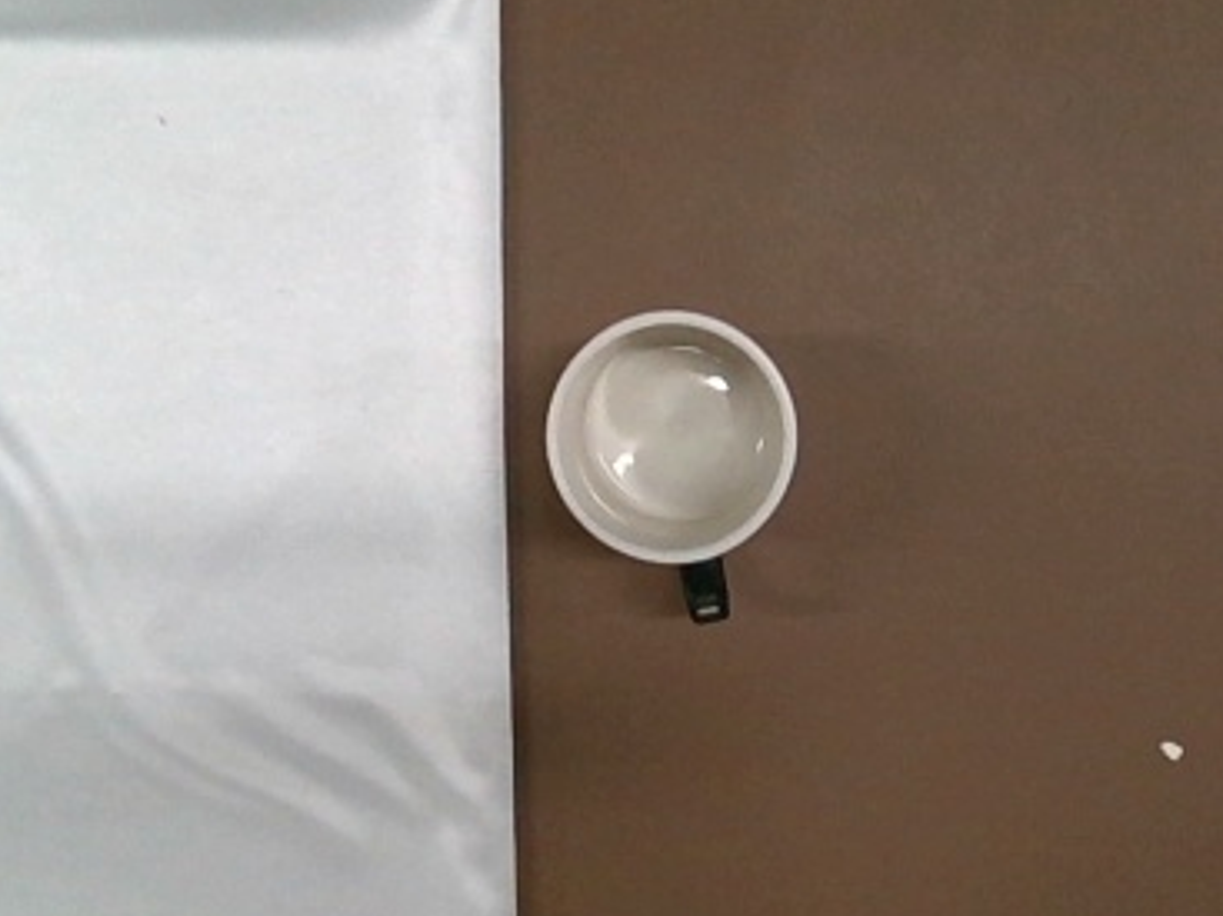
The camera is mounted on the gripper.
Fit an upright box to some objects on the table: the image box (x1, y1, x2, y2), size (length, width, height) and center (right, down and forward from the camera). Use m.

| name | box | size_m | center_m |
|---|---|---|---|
| white mug | [547, 310, 796, 623] | [0.114, 0.102, 0.055] | [0.030, -0.005, 0.547] |

